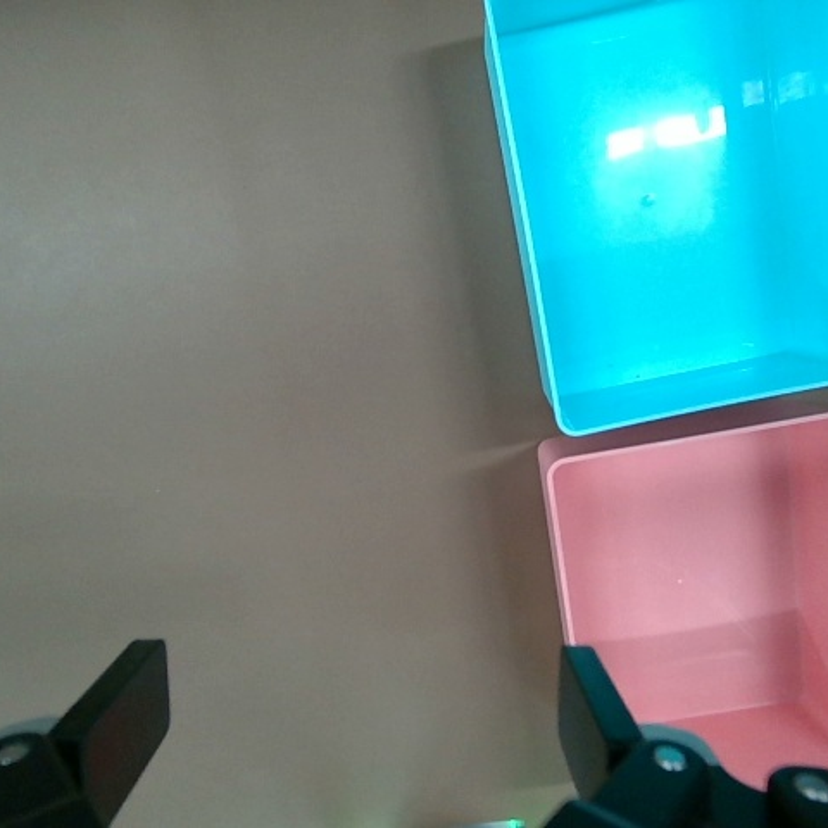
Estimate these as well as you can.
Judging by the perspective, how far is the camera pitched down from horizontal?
79°
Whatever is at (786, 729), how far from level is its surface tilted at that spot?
82°
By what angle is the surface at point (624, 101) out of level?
1°
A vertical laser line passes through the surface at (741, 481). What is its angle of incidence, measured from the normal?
0°
